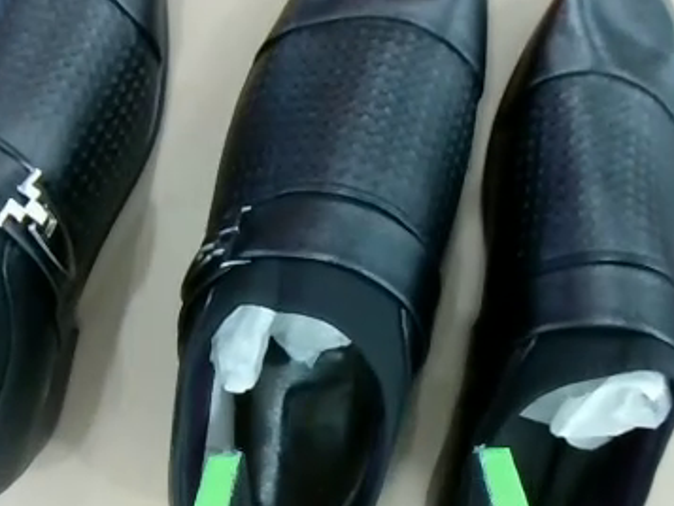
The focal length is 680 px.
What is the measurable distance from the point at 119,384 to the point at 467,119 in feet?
0.595

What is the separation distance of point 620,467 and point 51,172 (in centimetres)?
21.9

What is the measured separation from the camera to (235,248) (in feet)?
0.652

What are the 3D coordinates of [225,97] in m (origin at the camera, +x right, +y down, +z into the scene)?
(-0.046, -0.065, 0.278)

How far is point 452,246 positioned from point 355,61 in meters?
0.092

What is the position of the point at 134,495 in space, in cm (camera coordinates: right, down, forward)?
(-9.2, 10.9, 28.9)

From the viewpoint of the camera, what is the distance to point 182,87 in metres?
0.277

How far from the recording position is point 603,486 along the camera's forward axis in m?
0.221

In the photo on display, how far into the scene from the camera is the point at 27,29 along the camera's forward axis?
224mm

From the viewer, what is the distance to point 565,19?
24.4 cm

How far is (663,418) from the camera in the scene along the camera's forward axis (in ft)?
0.647

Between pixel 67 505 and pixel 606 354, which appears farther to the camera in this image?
pixel 67 505

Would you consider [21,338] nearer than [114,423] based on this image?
Yes

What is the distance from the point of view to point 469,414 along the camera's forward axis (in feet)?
0.719

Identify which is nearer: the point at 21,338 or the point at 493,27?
the point at 21,338

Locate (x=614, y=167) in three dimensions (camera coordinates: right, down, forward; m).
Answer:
(0.096, -0.031, 0.224)

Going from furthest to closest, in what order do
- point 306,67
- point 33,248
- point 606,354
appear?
point 306,67 → point 33,248 → point 606,354

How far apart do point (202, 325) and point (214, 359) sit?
0.012 meters

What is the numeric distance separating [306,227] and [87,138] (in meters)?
0.095

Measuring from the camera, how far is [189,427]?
203 mm

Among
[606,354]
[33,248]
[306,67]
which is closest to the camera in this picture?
[606,354]

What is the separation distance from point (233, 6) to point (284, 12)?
0.034 m

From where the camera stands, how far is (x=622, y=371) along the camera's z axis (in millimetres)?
185
